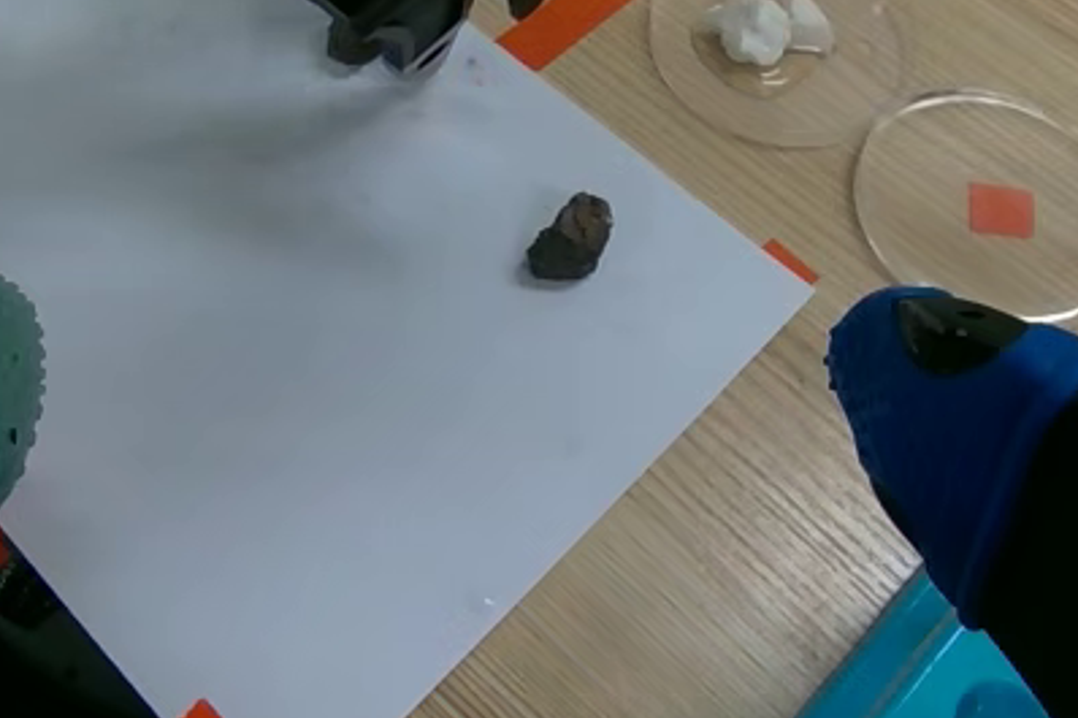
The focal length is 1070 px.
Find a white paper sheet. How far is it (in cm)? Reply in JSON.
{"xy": [326, 432], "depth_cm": 29.4}
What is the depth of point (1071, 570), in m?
0.085
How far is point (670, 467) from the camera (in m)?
0.295
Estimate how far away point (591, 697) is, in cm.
26.4
